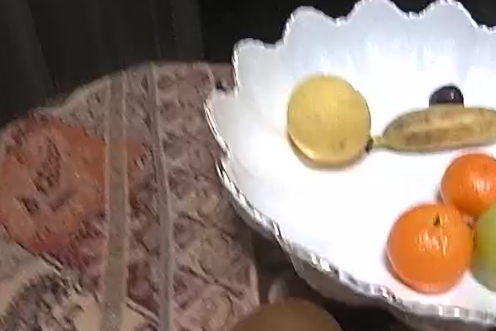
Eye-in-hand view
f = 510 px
[request] If the fingers spread to 0.074m, is the yellow round fruit near (327,110) narrow enough for them? Write 1 for yes and 0 for no.
[reply] 1
[request] left or right: which way must the yellow round fruit near (327,110) shift to be centred horizontally in the frame?
[reply] Left
